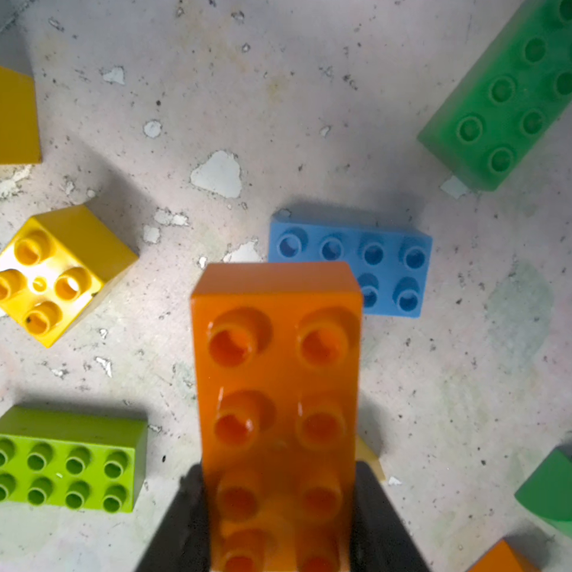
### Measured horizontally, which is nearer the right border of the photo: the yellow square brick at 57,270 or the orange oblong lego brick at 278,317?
the orange oblong lego brick

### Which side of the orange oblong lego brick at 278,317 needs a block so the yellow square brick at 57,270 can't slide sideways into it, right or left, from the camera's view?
left

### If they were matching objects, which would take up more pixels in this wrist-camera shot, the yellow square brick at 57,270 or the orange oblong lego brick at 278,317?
the orange oblong lego brick

